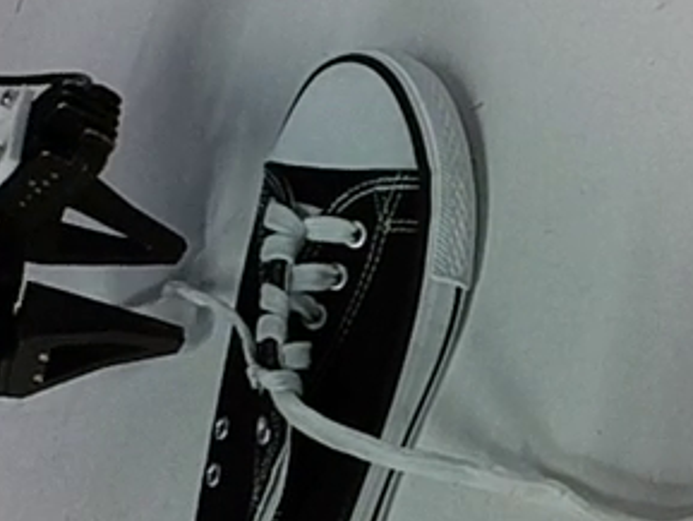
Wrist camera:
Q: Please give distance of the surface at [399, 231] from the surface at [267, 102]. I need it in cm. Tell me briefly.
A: 14.3 cm or so.
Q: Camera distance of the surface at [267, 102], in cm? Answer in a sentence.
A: The surface at [267, 102] sits about 39.2 cm away.
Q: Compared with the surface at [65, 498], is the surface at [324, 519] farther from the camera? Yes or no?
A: no
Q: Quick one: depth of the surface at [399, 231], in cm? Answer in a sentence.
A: It's 27.9 cm away.
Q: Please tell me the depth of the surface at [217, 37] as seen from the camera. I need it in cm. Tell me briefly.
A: Depth: 43.6 cm.
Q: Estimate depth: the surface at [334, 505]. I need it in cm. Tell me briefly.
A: 26.3 cm or so.
